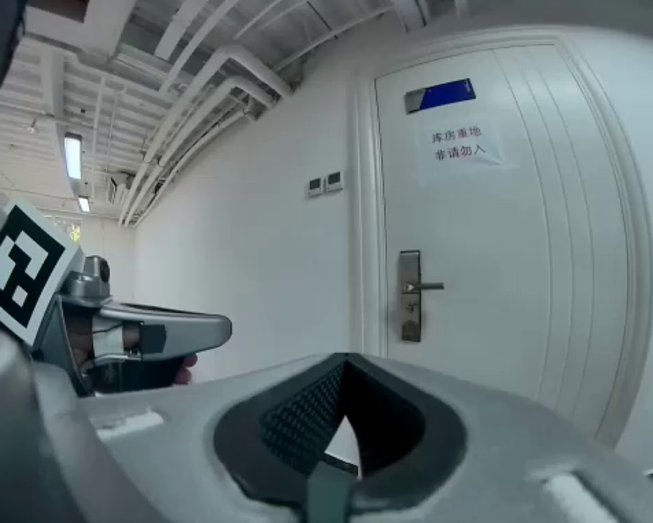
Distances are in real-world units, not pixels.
How far is pixel 294,229 to pixel 314,169?

Approx. 31.9cm.

What depth would a depth sensor at the camera report for pixel 432,287?

Approx. 64.9cm.

I want to know how far pixel 432,287 is from pixel 464,271.

Approx. 12.0cm.

For pixel 435,323 and pixel 294,229, which is farther from the camera?

Pixel 294,229.

In this image, is pixel 464,271 over 40cm away from the camera?

Yes.

Can you tell how far pixel 169,196 is from the camera?

Approx. 252.3cm.

For this image, determine the depth of pixel 436,159.

Approx. 64.8cm.

